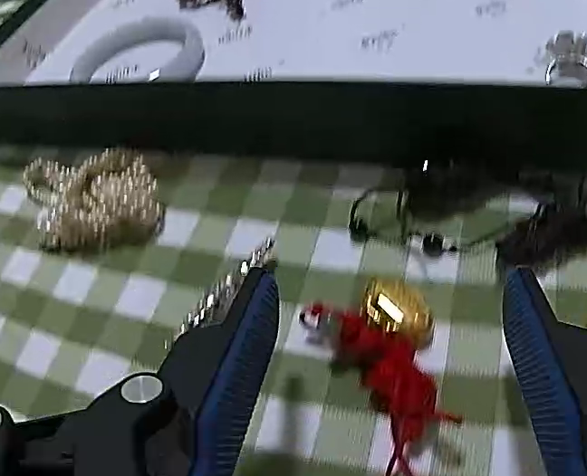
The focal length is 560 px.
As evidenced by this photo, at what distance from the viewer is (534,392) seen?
3.66 inches

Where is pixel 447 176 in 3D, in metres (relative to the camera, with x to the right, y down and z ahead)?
(0.048, -0.019, 0.168)

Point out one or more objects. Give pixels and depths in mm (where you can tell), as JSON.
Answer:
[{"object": "shallow dark tray", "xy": [338, 122], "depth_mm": 179}, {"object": "white bangle", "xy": [139, 53]}, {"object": "ring", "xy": [570, 67]}]

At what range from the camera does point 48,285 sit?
18.6 centimetres

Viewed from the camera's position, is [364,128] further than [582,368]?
Yes

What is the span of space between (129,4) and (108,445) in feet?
1.02

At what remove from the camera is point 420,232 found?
17.0 centimetres

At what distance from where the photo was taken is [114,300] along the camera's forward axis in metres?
0.18

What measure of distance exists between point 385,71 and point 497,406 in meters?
0.15

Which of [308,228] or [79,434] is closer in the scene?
[79,434]

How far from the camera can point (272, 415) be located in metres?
0.14

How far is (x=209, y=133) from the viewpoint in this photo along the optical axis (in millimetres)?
201

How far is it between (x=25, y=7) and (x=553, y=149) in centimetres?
28.2

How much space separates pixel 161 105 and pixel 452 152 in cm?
10.3

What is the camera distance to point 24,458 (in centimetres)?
7.6

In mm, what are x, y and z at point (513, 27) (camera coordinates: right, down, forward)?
(100, -96, 228)

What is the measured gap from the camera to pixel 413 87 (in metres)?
0.16

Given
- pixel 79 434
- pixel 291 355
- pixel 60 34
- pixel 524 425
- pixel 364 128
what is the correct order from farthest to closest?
pixel 60 34 > pixel 364 128 > pixel 291 355 > pixel 524 425 > pixel 79 434
